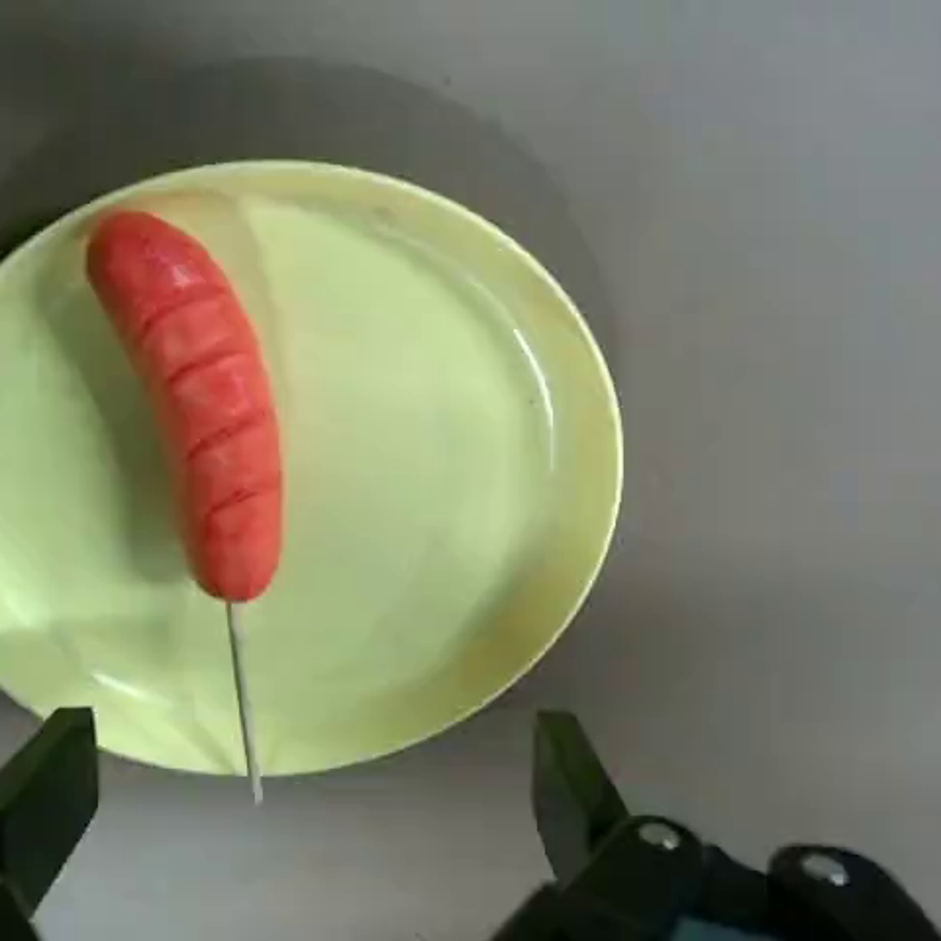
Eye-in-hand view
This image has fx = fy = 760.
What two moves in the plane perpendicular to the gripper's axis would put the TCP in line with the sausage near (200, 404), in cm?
Left 2.8 cm, then up 6.5 cm
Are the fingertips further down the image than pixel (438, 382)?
Yes
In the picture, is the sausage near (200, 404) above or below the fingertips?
Above
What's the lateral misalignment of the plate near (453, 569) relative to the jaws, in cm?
Right 3.6 cm
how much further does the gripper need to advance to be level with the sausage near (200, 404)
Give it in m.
Approx. 0.025 m
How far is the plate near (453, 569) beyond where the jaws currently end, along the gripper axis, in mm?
Approx. 84 mm
